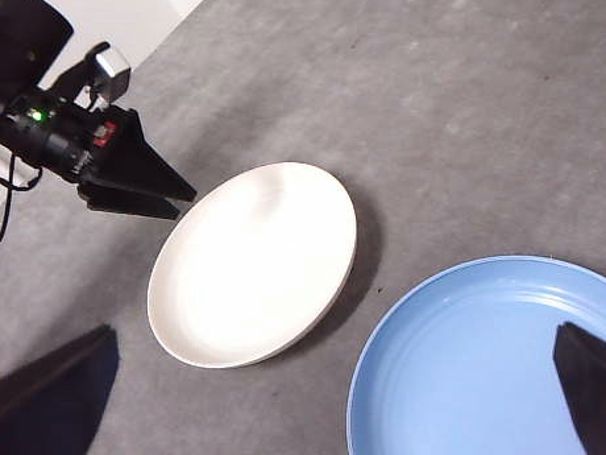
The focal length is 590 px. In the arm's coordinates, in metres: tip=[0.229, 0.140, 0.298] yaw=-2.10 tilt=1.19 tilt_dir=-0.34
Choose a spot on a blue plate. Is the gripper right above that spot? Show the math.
Blue plate: pixel (461, 431)
Spot straight below the gripper: below the image
Gap right in the image ≈ -0.037 m
Gap up in the image ≈ 0.089 m
Image right, in the arm's axes = (cos(yaw), sin(yaw)) = (cos(-2.10), sin(-2.10)) = (-0.505, -0.863)
Image up, in the arm's axes = (-sin(yaw), cos(yaw)) = (0.863, -0.505)
Move = gap right × image right + gap up × image up = -0.037 × (-0.505, -0.863) + 0.089 × (0.863, -0.505) = (0.095, -0.013) m
Goal = tip + move = (0.229, 0.140) + (0.095, -0.013) = (0.324, 0.127) m
Length of the move = √(0.095² + (-0.013)²) = 0.096 m
Lined up (within 0.02 m)? 0.096 ≥ 0.02, so no
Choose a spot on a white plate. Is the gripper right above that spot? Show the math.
White plate: pixel (253, 267)
Spot straight below the gripper: below the image
Gap right in the image ≈ -0.194 m
Gap up in the image ≈ 0.255 m
Image right, in the arm's axes = (cos(yaw), sin(yaw)) = (cos(-2.10), sin(-2.10)) = (-0.505, -0.863)
Image up, in the arm's axes = (-sin(yaw), cos(yaw)) = (0.863, -0.505)
Move = gap right × image right + gap up × image up = -0.194 × (-0.505, -0.863) + 0.255 × (0.863, -0.505) = (0.318, 0.039) m
Goal = tip + move = (0.229, 0.140) + (0.318, 0.039) = (0.547, 0.179) m
Length of the move = √(0.318² + 0.039²) = 0.320 m
Lined up (within 0.02 m)? 0.320 ≥ 0.02, so no
